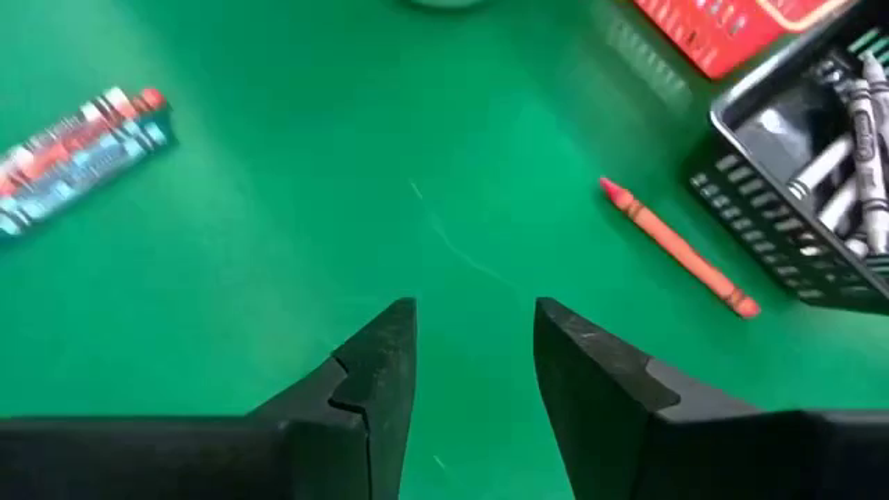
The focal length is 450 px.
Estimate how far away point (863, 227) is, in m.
0.214
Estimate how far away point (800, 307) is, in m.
0.212
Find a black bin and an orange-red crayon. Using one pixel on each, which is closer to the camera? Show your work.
Black bin: at (739, 178), depth ~ 18.6 cm
Orange-red crayon: at (671, 242), depth ~ 21.0 cm
Compare the depths: 18.6 < 21.0
Closer: black bin
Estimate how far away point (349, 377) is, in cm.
6.8
